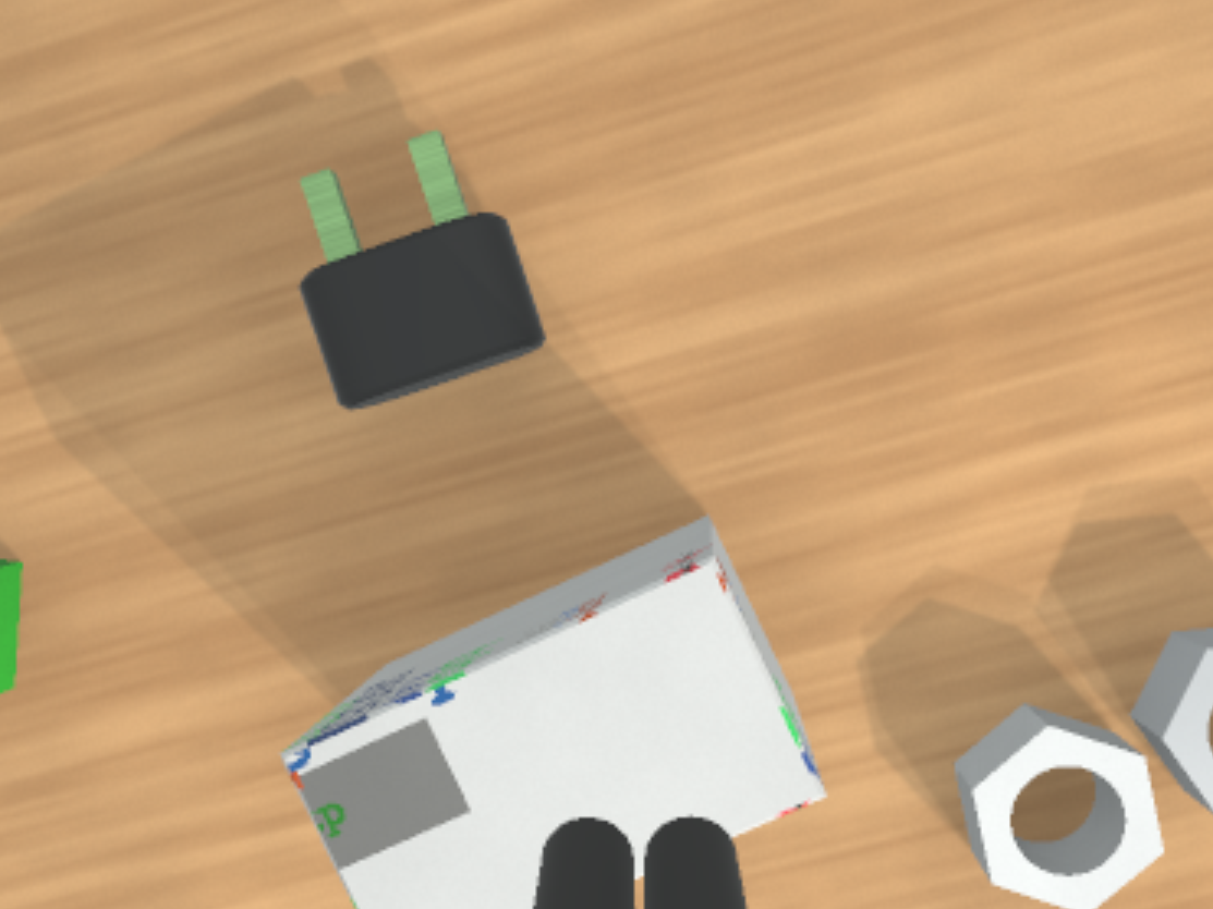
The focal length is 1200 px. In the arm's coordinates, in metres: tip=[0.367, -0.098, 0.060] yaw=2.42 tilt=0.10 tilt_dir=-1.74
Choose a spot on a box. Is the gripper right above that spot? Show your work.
Box: at (550, 743)
Going straight down, the gripper lands at: (655, 761)
Error right in the image ≈ -0.016 m
Error up in the image ≈ 0.003 m
Image right, in the arm's axes = (cos(yaw), sin(yaw)) = (cos(2.42), sin(2.42)) = (-0.751, 0.661)
Image up, in the arm's axes = (-sin(yaw), cos(yaw)) = (-0.661, -0.751)
Move = error right · image right + error up · image up = -0.016 · (-0.751, 0.661) + 0.003 · (-0.661, -0.751) = (0.010, -0.013) m
Target = tip + move = (0.367, -0.098) + (0.010, -0.013) = (0.377, -0.111) m
Length of the move = √(0.010² + (-0.013)²) = 0.016 m
Lined up (within 0.02 m)? 0.016 < 0.02, so yes
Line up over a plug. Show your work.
Plug: at (416, 292)
Going straight down, the gripper lands at: (655, 761)
Error right in the image ≈ -0.044 m
Error up in the image ≈ 0.074 m
Image right, in the arm's axes = (cos(yaw), sin(yaw)) = (cos(2.42), sin(2.42)) = (-0.751, 0.661)
Image up, in the arm's axes = (-sin(yaw), cos(yaw)) = (-0.661, -0.751)
Move = error right · image right + error up · image up = -0.044 · (-0.751, 0.661) + 0.074 · (-0.661, -0.751) = (-0.016, -0.085) m
Target = tip + move = (0.367, -0.098) + (-0.016, -0.085) = (0.351, -0.183) m
Length of the move = √((-0.016)² + (-0.085)²) = 0.086 m
Lined up before moving (within 0.02 m)? 0.086 ≥ 0.02, so no
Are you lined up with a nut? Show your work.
Nut: at (1083, 851)
Going straight down, the gripper lands at: (655, 761)
Error right in the image ≈ 0.081 m
Error up in the image ≈ -0.034 m
Image right, in the arm's axes = (cos(yaw), sin(yaw)) = (cos(2.42), sin(2.42)) = (-0.751, 0.661)
Image up, in the arm's axes = (-sin(yaw), cos(yaw)) = (-0.661, -0.751)
Move = error right · image right + error up · image up = 0.081 · (-0.751, 0.661) + (-0.034) · (-0.661, -0.751) = (-0.038, 0.079) m
Target = tip + move = (0.367, -0.098) + (-0.038, 0.079) = (0.329, -0.019) m
Length of the move = √((-0.038)² + 0.079²) = 0.088 m
Lined up (within 0.02 m)? 0.088 ≥ 0.02, so no
